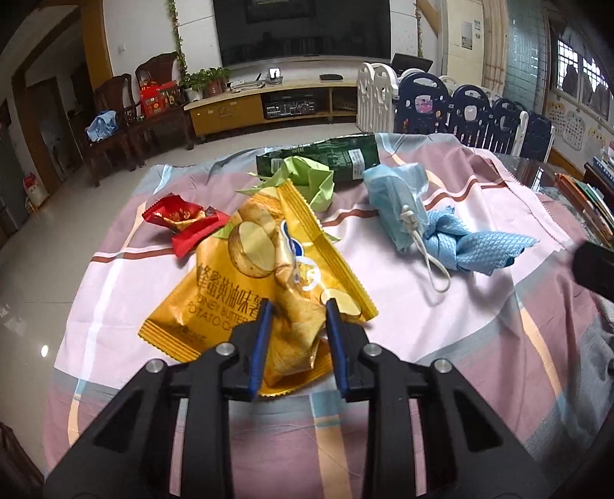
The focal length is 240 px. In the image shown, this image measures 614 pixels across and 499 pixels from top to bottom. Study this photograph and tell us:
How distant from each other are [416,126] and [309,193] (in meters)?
1.298

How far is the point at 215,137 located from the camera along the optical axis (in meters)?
1.887

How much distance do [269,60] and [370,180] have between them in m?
2.322

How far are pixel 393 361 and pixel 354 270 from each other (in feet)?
0.392

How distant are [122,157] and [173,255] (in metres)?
2.636

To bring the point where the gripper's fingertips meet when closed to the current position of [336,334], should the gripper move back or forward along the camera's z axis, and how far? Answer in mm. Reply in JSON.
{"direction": "back", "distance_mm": 44}

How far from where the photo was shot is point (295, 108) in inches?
69.76

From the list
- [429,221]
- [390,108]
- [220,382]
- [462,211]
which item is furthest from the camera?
[390,108]

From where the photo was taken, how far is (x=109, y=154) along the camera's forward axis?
182.9 cm

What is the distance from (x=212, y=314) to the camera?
11.2 centimetres

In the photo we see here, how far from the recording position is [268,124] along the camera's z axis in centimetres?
191.1

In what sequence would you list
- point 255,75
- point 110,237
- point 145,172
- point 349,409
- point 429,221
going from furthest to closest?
point 255,75 > point 145,172 > point 110,237 > point 429,221 > point 349,409

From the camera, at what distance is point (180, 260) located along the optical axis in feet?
0.689

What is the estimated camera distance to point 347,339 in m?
0.084

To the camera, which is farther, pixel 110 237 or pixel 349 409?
pixel 110 237

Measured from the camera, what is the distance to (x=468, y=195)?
236 millimetres

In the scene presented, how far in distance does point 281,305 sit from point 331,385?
0.068 m

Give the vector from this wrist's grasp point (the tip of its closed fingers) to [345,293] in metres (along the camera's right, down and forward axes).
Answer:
(0.028, -0.008, 0.005)

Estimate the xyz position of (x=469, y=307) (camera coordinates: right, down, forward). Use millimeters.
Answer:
(135, 47, 146)

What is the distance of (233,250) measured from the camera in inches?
4.57

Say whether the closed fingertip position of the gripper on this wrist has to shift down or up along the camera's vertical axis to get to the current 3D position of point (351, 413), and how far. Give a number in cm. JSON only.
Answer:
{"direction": "down", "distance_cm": 6.3}

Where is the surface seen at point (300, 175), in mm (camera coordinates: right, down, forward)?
(2, -72, 229)

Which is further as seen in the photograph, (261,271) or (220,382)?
(261,271)

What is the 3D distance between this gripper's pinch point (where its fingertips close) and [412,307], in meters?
0.089

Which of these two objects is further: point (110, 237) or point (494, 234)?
point (110, 237)

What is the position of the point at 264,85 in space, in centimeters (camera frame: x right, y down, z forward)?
(-28.2, -139.0, 167.5)

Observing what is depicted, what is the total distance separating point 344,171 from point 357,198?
0.119ft
